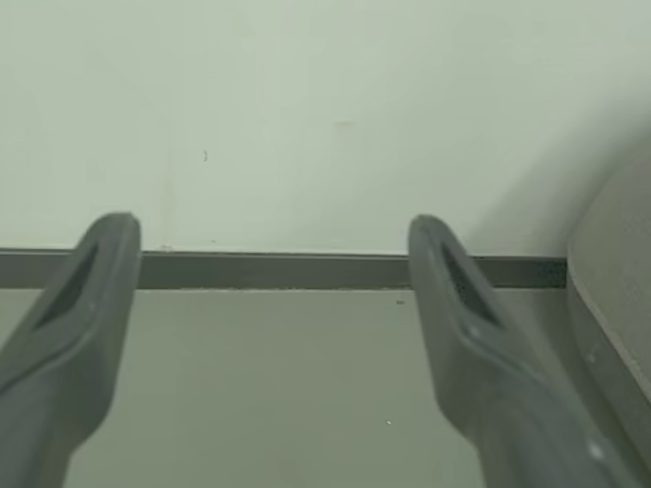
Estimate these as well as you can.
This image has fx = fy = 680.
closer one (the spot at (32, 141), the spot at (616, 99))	spot at (32, 141)
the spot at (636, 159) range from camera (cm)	62.3
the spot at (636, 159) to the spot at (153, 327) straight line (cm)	47.1
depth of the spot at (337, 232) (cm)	68.9
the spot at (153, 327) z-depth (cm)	65.2
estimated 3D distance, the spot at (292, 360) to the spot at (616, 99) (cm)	38.8
